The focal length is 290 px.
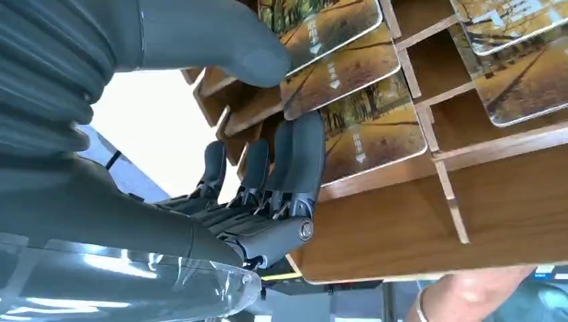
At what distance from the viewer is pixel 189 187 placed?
1.221 feet
